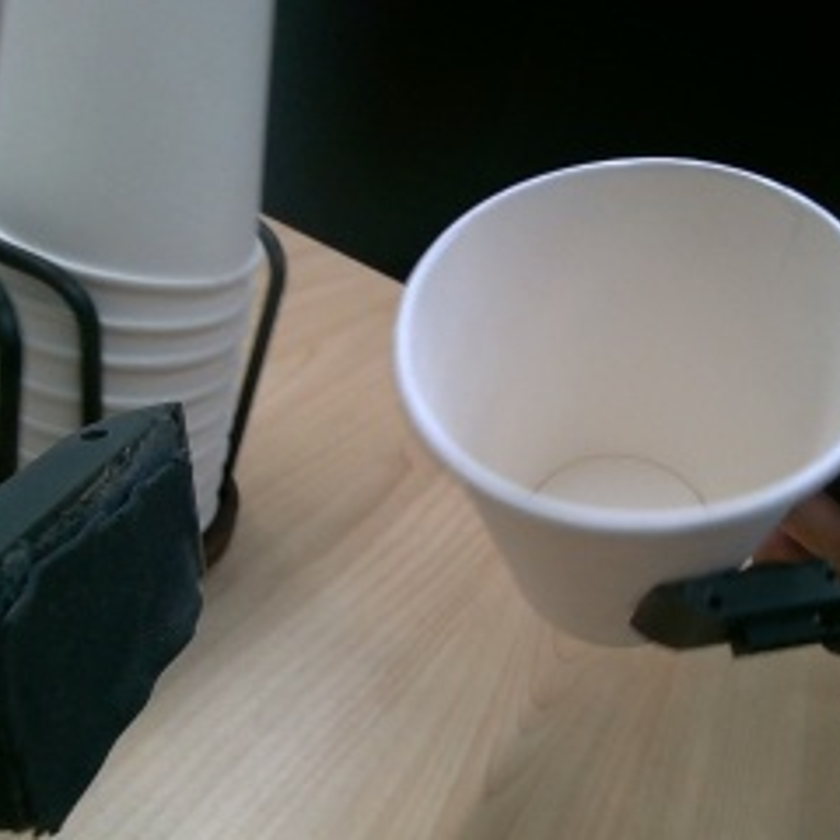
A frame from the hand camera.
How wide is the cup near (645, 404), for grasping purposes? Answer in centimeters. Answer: 9 centimeters
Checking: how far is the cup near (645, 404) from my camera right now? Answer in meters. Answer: 0.19 meters
